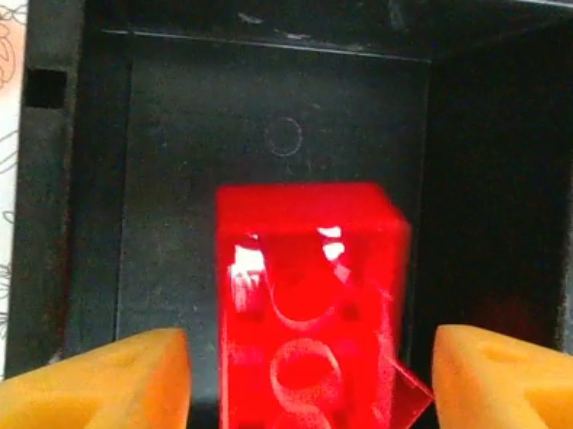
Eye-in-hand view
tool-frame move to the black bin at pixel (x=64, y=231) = Left by 0.044 metres, up by 0.013 metres and forward by 0.015 metres
